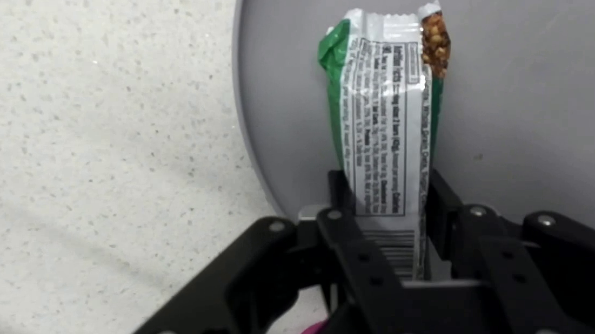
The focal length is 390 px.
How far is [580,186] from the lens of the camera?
181 millimetres

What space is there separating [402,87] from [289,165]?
7.6 centimetres

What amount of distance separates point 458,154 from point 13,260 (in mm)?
263

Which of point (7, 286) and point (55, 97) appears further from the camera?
point (7, 286)

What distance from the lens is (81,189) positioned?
0.222 m

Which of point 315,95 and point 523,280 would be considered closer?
point 523,280

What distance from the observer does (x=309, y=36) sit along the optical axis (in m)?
0.171

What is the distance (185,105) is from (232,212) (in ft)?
0.202

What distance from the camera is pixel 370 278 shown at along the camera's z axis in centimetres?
8.9

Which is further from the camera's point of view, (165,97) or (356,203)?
(165,97)

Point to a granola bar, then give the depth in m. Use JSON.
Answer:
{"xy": [386, 109], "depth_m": 0.135}

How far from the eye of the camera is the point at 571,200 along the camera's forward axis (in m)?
0.184

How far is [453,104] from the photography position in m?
0.175

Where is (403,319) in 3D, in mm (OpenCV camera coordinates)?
(20, 29, 75)

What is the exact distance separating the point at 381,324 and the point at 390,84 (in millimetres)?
84

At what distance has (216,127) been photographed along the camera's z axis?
0.652ft

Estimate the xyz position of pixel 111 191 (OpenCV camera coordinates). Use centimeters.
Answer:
(-10.2, 1.3, 22.1)

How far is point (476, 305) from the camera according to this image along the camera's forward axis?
0.286 ft
